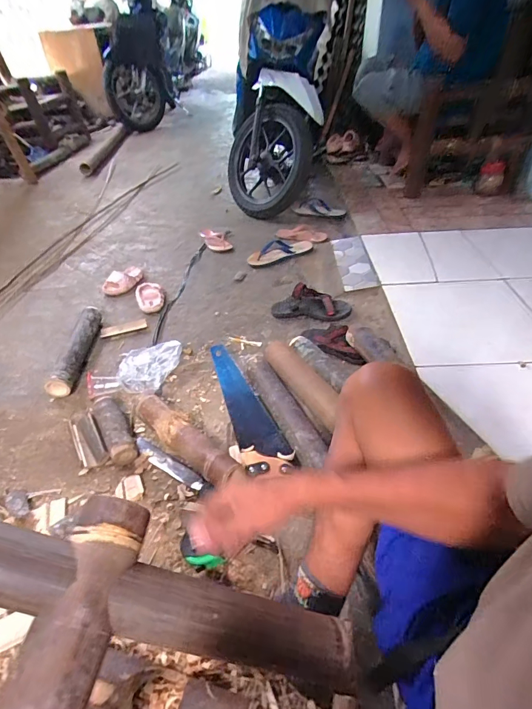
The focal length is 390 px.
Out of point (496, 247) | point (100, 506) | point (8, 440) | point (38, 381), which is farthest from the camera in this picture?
point (496, 247)

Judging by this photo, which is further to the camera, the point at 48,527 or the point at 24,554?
the point at 48,527

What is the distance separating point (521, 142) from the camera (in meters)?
1.69

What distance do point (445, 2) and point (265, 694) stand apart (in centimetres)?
151.3

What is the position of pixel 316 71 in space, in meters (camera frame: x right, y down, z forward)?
(0.304, -1.703, 2.320)

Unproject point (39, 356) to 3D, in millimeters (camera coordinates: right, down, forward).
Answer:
(-686, 5, 1169)

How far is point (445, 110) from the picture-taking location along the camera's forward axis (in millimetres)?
1656

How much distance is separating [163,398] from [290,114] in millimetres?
1480

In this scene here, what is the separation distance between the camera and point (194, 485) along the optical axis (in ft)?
2.65

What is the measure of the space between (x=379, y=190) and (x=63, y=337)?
1551 millimetres

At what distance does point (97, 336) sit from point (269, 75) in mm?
1338

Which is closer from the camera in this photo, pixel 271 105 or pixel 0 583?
pixel 0 583

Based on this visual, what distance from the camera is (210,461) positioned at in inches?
30.77

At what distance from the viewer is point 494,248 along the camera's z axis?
1.48 m

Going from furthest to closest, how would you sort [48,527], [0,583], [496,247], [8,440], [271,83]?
1. [271,83]
2. [496,247]
3. [8,440]
4. [48,527]
5. [0,583]

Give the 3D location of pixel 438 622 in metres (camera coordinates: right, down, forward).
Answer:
(0.185, 0.288, 0.415)

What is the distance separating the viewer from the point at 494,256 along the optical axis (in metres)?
1.44

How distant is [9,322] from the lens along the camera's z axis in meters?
1.30

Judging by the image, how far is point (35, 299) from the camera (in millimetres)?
1426

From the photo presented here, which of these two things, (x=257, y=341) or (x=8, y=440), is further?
(x=257, y=341)

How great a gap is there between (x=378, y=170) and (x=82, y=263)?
1.56 metres

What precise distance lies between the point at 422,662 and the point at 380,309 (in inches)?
38.44

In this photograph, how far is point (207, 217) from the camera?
1861 mm
